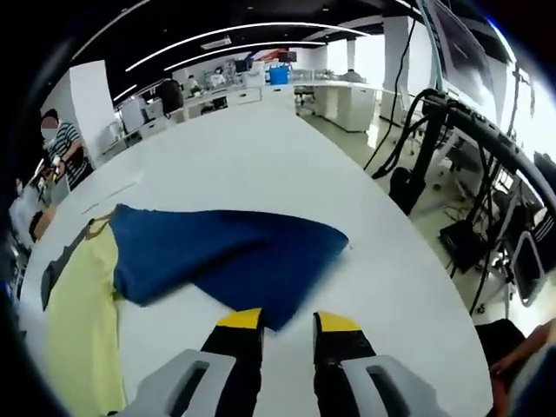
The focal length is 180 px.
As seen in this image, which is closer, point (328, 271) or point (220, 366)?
point (220, 366)

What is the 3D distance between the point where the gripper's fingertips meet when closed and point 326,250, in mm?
55

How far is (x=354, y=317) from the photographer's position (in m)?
0.126

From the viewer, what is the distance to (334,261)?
16.5 centimetres

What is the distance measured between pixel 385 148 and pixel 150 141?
2480mm

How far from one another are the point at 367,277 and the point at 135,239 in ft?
0.973

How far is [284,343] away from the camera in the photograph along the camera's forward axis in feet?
0.388

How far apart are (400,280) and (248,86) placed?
235.9cm

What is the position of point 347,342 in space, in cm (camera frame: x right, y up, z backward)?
(2.9, -5.4, -6.9)

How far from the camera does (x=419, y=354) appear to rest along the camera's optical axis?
91 millimetres

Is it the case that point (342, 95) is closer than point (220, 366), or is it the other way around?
point (220, 366)

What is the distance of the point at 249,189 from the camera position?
25.2 cm

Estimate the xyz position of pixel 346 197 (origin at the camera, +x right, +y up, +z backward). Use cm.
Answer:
(7.8, 3.6, -22.5)

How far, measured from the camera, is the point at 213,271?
16.4 cm

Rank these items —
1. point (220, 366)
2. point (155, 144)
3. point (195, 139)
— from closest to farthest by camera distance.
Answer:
point (220, 366) → point (195, 139) → point (155, 144)

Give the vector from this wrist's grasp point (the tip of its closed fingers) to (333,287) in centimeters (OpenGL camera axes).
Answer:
(2.9, 0.2, -1.9)

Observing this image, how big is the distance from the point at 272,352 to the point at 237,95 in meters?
2.273

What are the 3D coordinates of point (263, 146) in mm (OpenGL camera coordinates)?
(-45, 164, -355)

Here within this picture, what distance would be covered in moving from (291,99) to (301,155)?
2.062 meters

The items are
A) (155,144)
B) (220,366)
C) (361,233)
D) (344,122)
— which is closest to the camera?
(220,366)

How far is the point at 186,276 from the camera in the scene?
160 millimetres

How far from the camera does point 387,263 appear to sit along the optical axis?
156mm

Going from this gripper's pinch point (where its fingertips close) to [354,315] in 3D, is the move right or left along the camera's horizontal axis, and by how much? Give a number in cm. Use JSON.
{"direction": "right", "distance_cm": 4.3}

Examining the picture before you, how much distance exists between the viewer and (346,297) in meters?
0.139

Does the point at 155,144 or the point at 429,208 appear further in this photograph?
the point at 429,208

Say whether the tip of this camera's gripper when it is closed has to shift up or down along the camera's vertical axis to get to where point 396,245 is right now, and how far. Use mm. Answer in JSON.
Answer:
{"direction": "up", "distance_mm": 34}

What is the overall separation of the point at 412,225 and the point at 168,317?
0.284m
